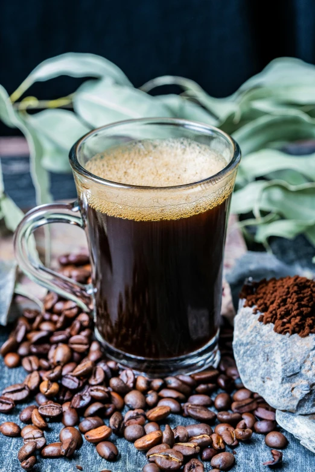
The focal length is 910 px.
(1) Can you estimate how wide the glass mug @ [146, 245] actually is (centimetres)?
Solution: About 8.2 cm
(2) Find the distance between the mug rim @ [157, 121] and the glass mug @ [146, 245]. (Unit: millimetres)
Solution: About 66 mm
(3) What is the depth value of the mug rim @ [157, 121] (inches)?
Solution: About 15.1 in
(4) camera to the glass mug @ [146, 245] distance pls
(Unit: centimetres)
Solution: About 34.4 cm
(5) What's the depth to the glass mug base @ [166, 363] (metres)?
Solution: About 0.374 m
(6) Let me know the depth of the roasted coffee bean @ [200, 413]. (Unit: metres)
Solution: About 0.357 m
